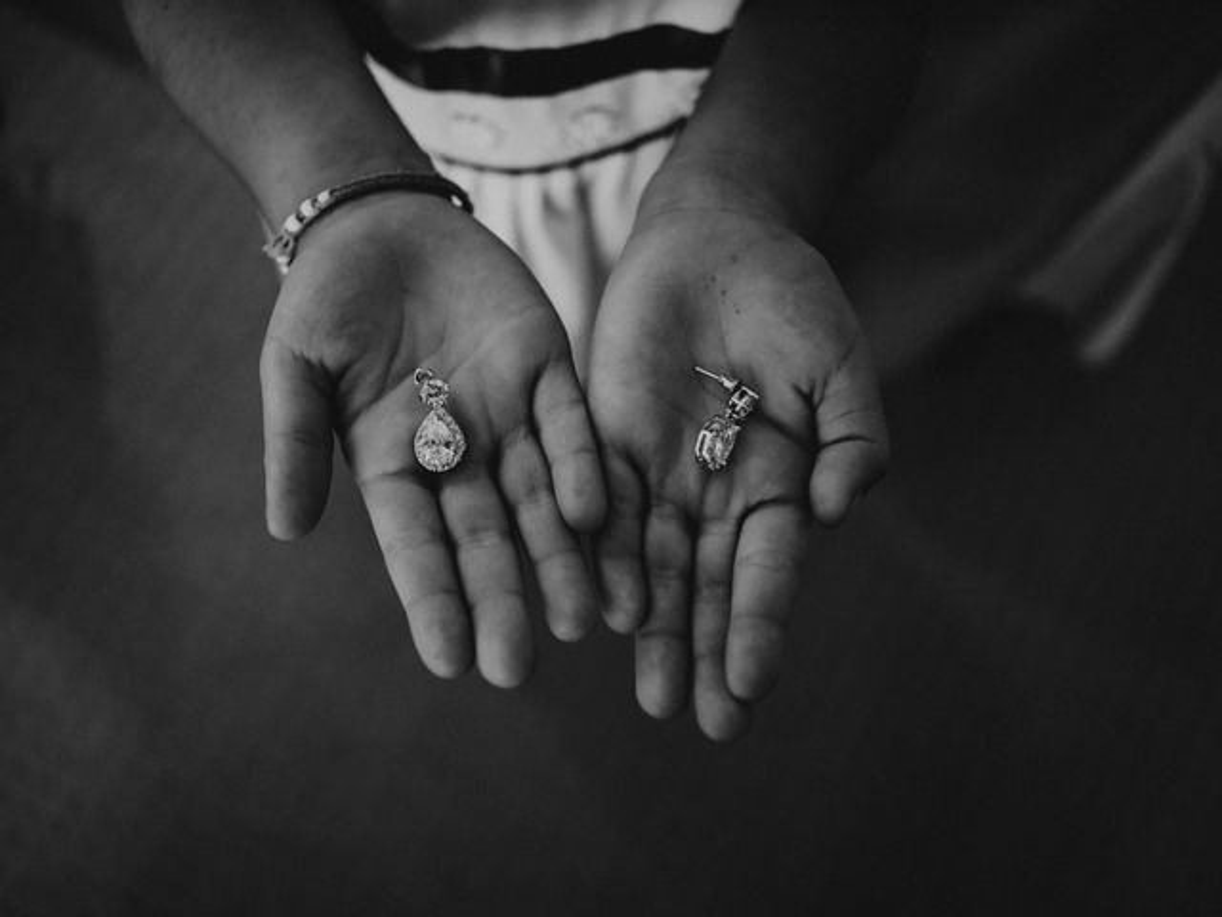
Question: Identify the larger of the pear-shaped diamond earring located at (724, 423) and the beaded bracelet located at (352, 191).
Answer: The beaded bracelet.

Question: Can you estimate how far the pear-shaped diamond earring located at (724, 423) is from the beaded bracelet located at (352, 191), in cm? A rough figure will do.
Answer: 13 cm.

